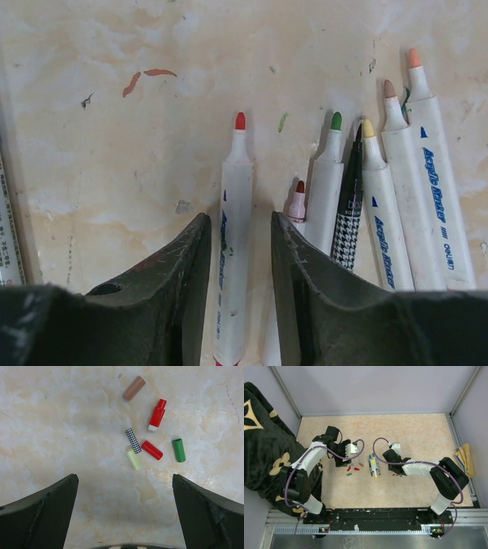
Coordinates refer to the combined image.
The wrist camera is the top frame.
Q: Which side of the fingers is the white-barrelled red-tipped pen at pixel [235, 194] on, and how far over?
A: Left by 0.2 cm
